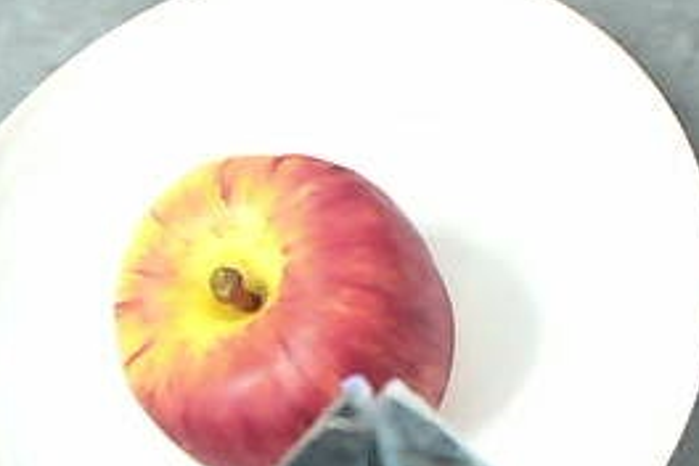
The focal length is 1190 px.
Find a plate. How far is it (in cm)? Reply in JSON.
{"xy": [541, 162], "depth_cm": 30.3}
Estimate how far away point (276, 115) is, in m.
0.338
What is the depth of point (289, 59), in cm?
33.7
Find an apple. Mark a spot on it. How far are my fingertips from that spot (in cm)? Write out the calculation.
Where the fingertips would meet: at (374, 422), depth ≈ 13.4 cm
Apple: at (276, 276), depth ≈ 23.5 cm
Ahead = object depth − fingertip depth = 23.5 − 13.4 = 10.1 cm
Right of the fingertips ≈ -1.9 cm
Down from the fingertips ≈ -0.9 cm
Total distance = √(ahead² + right² + down²) = √(10.1² + (-1.9)² + (-0.9)²) = 10.3 cm
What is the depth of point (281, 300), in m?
0.230
